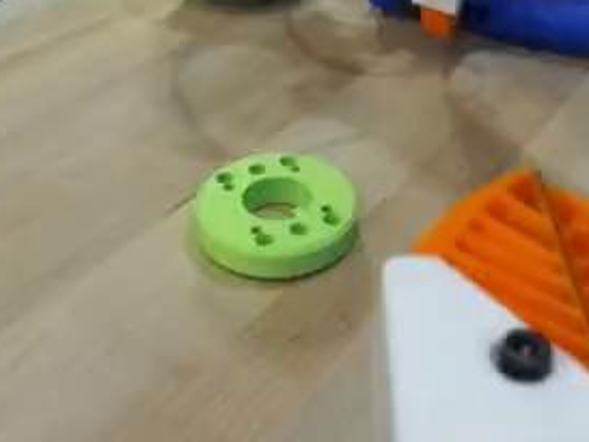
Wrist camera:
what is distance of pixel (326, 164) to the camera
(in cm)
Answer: It's about 45.2cm away.
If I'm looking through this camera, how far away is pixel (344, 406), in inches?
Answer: I'd estimate 13.8in.
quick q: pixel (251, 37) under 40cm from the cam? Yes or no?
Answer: no
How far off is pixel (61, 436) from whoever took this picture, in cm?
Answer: Estimated at 34.3cm.
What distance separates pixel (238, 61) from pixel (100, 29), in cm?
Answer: Close to 12.6cm.
